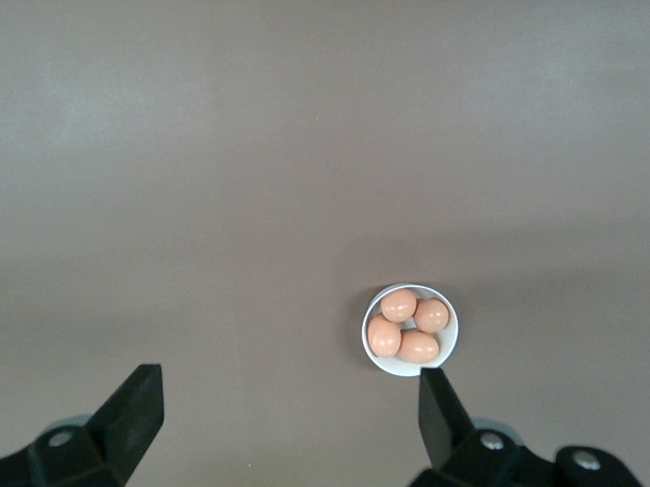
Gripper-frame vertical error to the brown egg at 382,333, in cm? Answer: Down 12.4 centimetres.
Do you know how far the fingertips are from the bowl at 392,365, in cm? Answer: 41.0 centimetres.
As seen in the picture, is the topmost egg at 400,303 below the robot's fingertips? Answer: No.
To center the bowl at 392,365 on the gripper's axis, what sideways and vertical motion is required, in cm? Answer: Right 10.0 centimetres, then down 16.7 centimetres.
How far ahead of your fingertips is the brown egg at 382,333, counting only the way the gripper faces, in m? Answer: 0.356 metres.
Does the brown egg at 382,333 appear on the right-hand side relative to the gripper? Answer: Yes.
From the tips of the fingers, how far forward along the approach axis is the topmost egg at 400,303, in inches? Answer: 13.9 inches.
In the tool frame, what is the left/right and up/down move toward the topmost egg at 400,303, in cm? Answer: Right 10.7 centimetres, then down 8.5 centimetres.
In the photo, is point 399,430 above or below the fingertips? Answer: Below.
